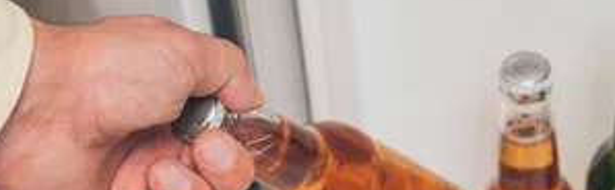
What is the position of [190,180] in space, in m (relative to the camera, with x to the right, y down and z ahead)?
(-0.06, 0.05, 0.71)

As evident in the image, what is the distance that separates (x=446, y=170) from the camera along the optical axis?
2.98ft

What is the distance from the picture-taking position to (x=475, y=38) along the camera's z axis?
2.65 ft

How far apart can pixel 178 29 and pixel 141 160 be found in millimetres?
95

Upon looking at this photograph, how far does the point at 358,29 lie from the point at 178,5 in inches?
4.6

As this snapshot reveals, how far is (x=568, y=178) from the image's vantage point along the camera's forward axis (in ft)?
2.88

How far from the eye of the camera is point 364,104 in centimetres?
89

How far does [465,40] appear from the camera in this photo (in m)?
0.81

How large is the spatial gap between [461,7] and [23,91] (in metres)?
0.27

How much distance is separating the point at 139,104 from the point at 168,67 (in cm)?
3

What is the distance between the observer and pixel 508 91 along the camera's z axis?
73 cm

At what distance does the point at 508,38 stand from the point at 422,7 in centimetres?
6

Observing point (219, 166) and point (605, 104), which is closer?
point (219, 166)

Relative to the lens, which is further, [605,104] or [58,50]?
[605,104]

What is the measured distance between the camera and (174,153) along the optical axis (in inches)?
30.2

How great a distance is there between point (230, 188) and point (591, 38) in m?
0.24

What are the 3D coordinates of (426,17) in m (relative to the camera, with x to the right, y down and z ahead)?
(0.07, -0.05, 0.81)

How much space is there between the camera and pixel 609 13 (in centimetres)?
75

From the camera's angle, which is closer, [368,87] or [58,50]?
[58,50]

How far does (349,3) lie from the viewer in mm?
823

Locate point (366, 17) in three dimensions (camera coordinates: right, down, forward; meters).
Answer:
(0.04, -0.05, 0.83)
